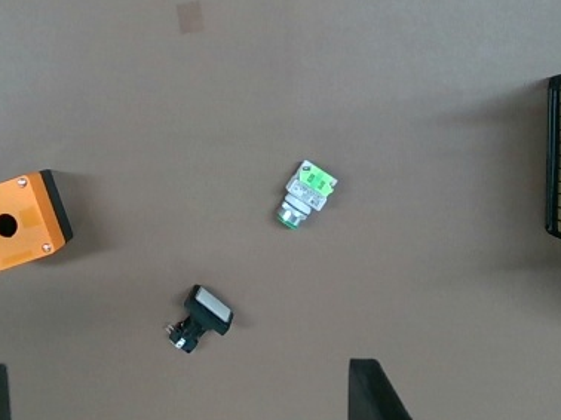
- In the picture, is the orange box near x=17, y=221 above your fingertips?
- Yes.
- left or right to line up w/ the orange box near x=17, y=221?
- Left.
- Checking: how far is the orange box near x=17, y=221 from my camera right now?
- 0.526 metres.
